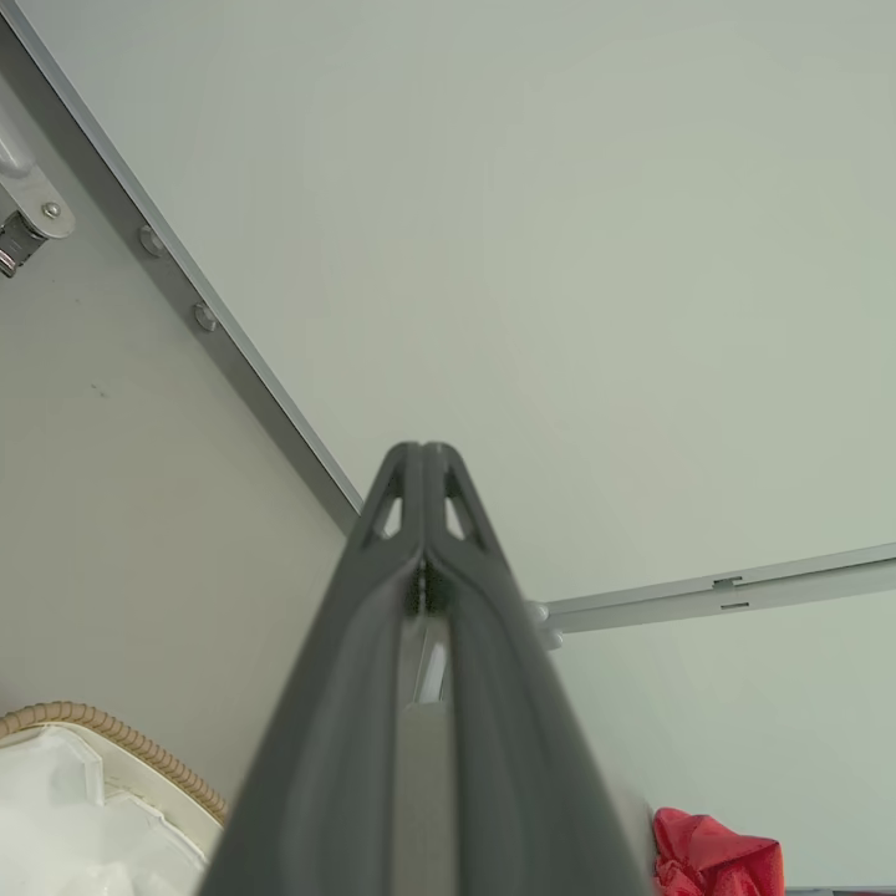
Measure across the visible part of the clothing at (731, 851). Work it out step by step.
Real size ≈ 11.2 cm
Endpoints: (657, 851), (780, 851)
Size in the image = 780 - 657 = 123 px
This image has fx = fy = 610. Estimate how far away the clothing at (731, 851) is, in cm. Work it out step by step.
Depth = focal length × real size / size in the image = 610 × 11.2 / 123 = 55.5 cm
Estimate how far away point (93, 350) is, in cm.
52.9
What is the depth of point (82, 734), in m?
0.351
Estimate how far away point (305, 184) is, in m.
0.579
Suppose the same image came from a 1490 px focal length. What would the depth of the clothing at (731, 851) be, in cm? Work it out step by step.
Depth = focal length × real size / size in the image = 1490 × 11.2 / 123 = 135.7 cm
